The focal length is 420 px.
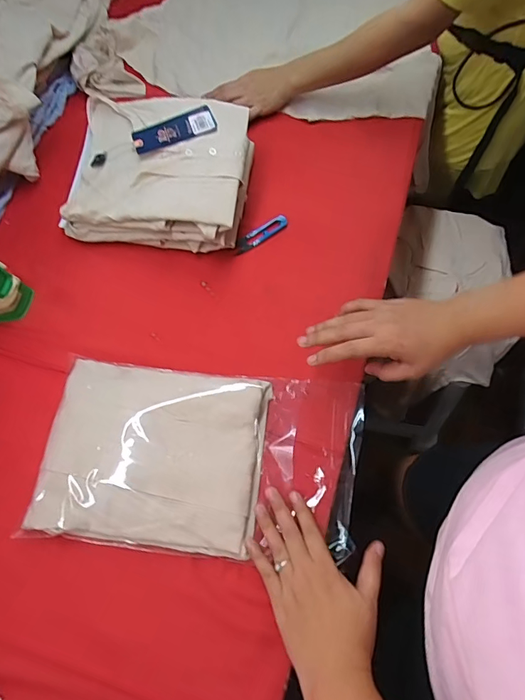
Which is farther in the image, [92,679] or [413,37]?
[413,37]

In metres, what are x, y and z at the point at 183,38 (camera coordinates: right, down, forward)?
(-0.164, -0.649, 0.875)

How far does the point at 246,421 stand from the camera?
516mm

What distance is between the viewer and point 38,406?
545mm

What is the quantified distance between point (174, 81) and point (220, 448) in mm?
691

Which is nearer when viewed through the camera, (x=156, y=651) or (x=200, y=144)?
(x=156, y=651)

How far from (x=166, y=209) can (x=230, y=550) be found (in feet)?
1.462

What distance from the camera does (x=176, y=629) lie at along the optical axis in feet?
1.473

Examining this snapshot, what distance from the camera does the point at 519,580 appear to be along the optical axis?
245 millimetres

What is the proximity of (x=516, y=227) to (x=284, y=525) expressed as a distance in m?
1.539

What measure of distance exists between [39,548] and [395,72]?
0.927 metres

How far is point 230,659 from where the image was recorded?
0.437m

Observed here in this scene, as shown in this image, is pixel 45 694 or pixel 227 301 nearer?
pixel 45 694

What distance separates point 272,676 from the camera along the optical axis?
1.418 ft

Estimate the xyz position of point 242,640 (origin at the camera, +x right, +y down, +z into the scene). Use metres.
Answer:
(-0.021, 0.307, 0.443)

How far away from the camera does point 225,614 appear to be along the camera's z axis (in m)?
0.454

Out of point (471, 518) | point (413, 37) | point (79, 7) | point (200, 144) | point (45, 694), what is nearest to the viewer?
point (471, 518)

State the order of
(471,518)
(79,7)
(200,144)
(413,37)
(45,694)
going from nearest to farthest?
(471,518) < (45,694) < (200,144) < (413,37) < (79,7)

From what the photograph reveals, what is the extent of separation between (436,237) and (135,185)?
2.020ft

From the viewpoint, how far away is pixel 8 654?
432mm

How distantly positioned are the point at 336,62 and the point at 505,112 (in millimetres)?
379

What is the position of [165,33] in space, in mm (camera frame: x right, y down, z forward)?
(-199, -647, 859)

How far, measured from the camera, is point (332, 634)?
1.286 feet
